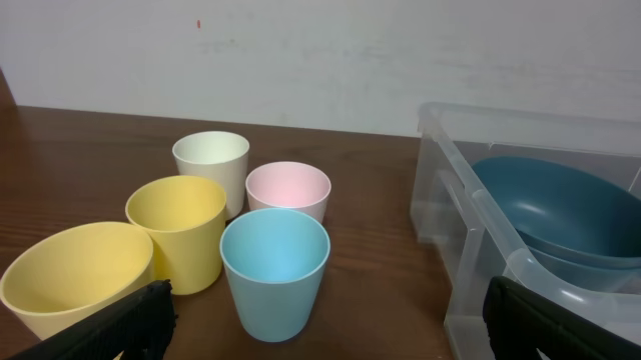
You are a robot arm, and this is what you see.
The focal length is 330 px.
After exchanging the two side halves of this picture, would the right half contain the part of the container at (473, 134)?
A: no
B: yes
Answer: A
If you swept your eyes up from the bottom edge of the picture, which of the pink cup at (285, 184) or the blue cup at (274, 241) would you come to first?
A: the pink cup
B: the blue cup
Answer: B
From the wrist camera's view, which side of the blue cup at (274, 241) faces toward the gripper: right or left?
A: right
B: left
Answer: A
Which horizontal direction in the image must a gripper holding the pink cup at (285, 184) go to deliver it to the yellow cup at (174, 208), right or left?
A: left
B: right
Answer: A
Moving a pointer leftward across the image, is the pink cup at (285, 184) reached after the yellow cup at (174, 208)?
A: no
B: yes
Answer: A
To centre the container at (473, 134) in a zoomed-in view, which direction should the view window pan, right or left?
A: left
B: right
Answer: B
